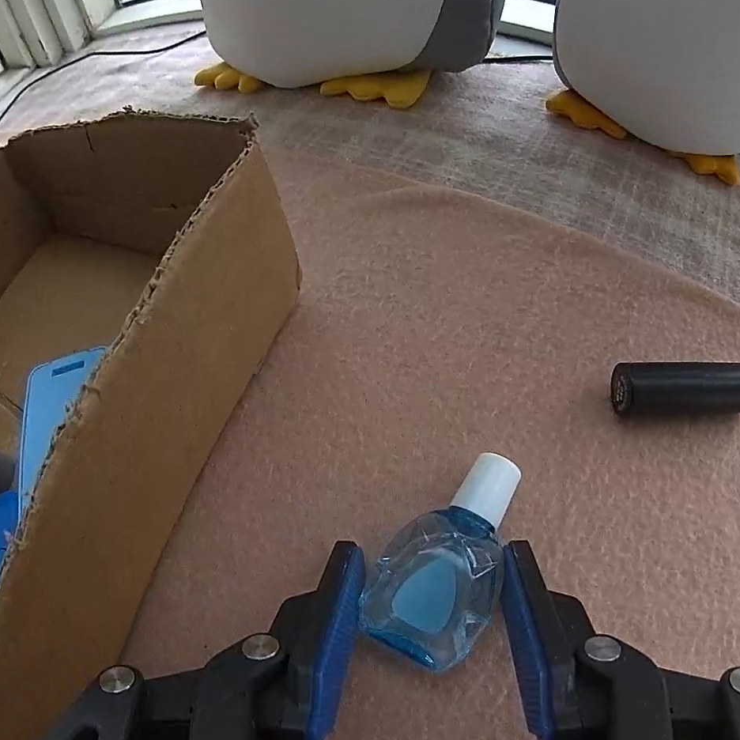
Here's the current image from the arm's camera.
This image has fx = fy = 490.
Horizontally in the image, is the black cylinder at (645, 389) on the left or the right of the white cap at (491, 481)? right
Which way in the image, up or down, should the robot move the blue bottle at (429, 596) to put it at the black cylinder at (645, 389)? up
Taking the white cap at (491, 481) as the starting point, is the blue bottle at (429, 596) up or down in the frame? down
The blue bottle at (429, 596) is the destination. Which way should the black cylinder at (645, 389) be pushed: left or right? left
